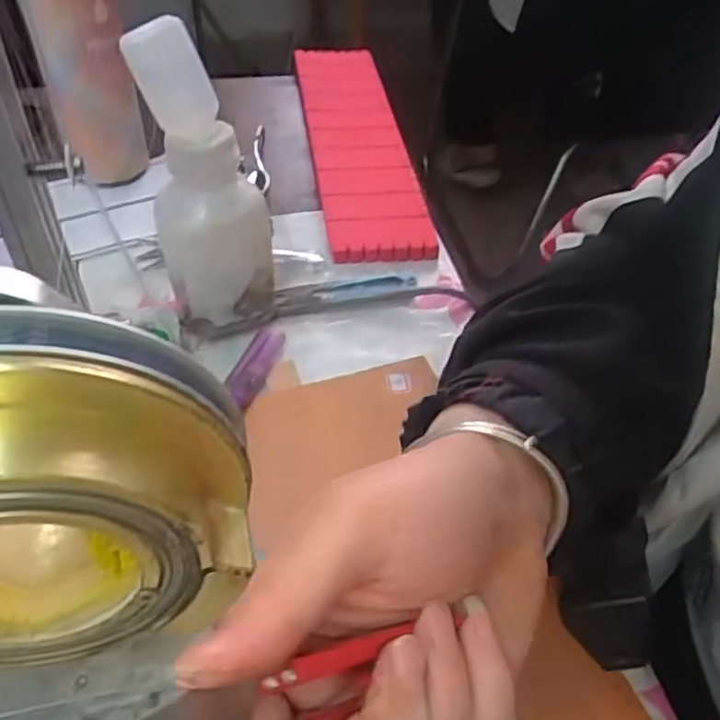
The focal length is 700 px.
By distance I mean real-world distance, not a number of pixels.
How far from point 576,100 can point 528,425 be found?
1238 millimetres

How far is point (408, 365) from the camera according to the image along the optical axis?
442mm

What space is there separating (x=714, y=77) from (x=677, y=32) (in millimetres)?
178

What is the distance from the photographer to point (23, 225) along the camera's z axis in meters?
0.333

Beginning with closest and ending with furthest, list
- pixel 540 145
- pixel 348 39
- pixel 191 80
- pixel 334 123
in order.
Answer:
1. pixel 191 80
2. pixel 334 123
3. pixel 540 145
4. pixel 348 39

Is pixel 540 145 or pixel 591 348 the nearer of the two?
pixel 591 348

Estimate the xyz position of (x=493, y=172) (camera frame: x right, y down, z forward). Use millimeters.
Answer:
(321, -452, 1677)

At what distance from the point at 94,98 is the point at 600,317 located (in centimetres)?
40.1

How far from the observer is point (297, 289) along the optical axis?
0.484 metres

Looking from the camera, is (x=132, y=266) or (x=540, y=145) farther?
(x=540, y=145)

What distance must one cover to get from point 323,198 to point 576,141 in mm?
1015

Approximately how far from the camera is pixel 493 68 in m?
1.301

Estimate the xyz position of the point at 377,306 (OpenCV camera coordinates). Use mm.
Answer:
(12, -37, 477)

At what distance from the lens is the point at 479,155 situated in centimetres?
168.2

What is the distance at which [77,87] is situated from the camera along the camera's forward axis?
0.489 meters

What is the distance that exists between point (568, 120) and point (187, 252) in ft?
3.790

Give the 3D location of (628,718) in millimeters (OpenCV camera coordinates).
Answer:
(114, 153, 296)

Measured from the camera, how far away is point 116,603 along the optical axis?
0.649 feet

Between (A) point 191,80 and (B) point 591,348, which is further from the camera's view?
(A) point 191,80

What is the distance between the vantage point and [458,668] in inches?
7.15

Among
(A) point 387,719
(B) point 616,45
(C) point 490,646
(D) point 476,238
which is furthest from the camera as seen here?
(D) point 476,238

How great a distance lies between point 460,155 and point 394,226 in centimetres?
128.2

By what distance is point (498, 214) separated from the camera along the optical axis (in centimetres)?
168.3
